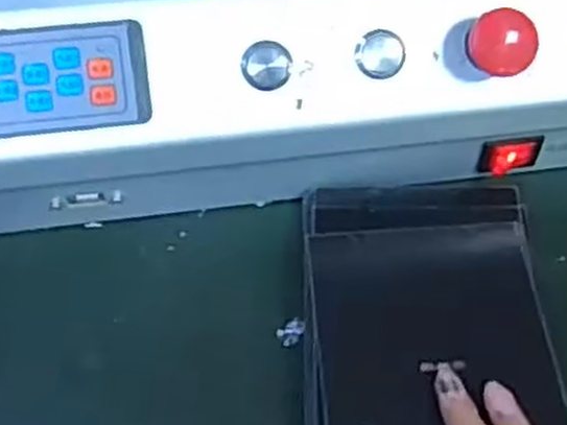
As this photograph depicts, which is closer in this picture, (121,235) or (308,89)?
(308,89)

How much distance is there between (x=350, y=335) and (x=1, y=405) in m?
0.16

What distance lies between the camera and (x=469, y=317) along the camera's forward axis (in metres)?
0.38

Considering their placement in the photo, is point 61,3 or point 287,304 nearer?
point 61,3

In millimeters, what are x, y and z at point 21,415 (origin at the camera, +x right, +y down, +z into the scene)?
(-116, 89, 386)

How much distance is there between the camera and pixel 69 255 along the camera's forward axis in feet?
1.38

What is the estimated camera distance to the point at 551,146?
0.42 m

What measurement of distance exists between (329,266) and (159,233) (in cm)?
9.1

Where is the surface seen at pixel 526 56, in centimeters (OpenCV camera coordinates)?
(10.3, -6.6, 34.7)

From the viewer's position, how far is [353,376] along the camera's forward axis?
1.199ft

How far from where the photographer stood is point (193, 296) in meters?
0.41

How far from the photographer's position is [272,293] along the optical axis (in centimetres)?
40.3

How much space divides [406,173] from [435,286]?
0.07 metres

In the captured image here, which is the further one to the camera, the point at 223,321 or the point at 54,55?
the point at 223,321

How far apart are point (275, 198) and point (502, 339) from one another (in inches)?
5.39

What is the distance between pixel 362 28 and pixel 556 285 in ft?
0.53

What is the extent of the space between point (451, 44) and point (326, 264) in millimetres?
116

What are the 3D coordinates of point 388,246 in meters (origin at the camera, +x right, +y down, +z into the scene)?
(0.050, 0.016, 0.397)

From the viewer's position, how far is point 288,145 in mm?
368

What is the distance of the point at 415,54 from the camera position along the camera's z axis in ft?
1.17

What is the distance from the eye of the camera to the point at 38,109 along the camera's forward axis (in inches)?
13.80
